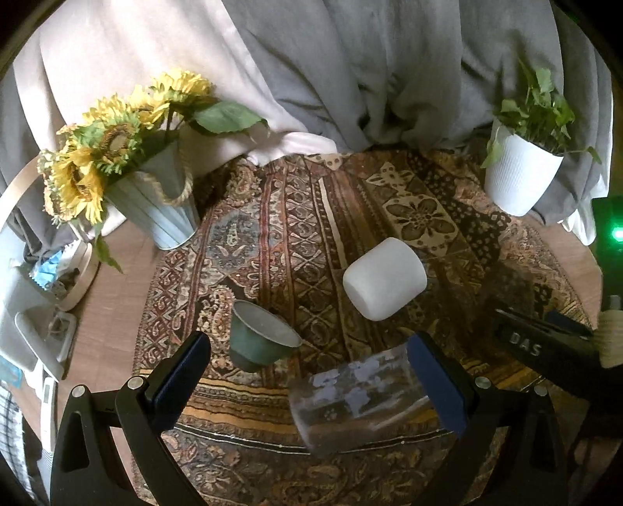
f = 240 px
What's the camera's distance to the spot at (347,262)?
[A] 0.30 metres
[B] 0.57 metres
[C] 1.08 metres
Answer: A
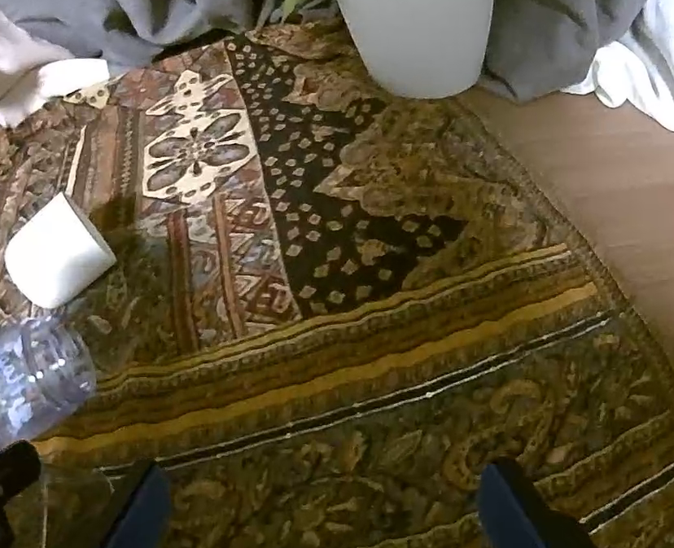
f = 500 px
What's the camera's distance to the spot at (162,289)?
[A] 0.15 metres
[B] 0.33 metres
[C] 1.52 metres
[D] 0.70 metres
Answer: B
